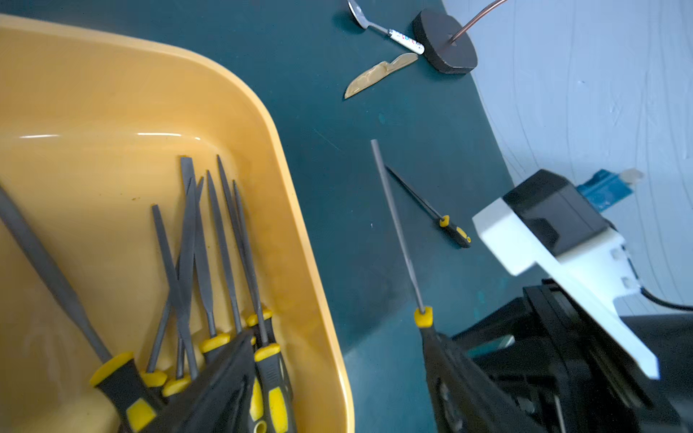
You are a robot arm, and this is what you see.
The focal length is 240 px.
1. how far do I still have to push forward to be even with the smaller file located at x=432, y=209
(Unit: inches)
9.2 inches
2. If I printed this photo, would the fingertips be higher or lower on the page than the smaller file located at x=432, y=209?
lower
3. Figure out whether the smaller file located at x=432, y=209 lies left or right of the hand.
right
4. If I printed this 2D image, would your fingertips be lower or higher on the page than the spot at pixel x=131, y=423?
higher
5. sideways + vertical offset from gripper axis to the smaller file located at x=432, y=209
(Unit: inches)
4.8 inches right, 2.4 inches down
